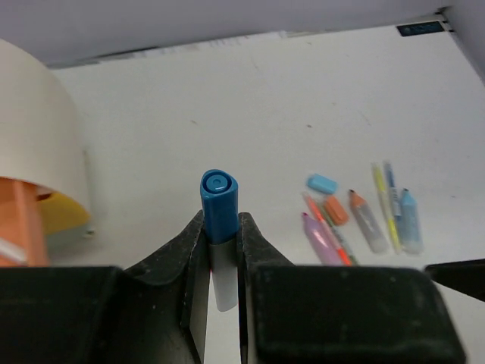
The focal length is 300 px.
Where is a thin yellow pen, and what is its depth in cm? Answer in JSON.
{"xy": [383, 193], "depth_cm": 48.8}
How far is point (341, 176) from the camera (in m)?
0.50
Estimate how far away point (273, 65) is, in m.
0.59
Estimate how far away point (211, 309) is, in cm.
41.1
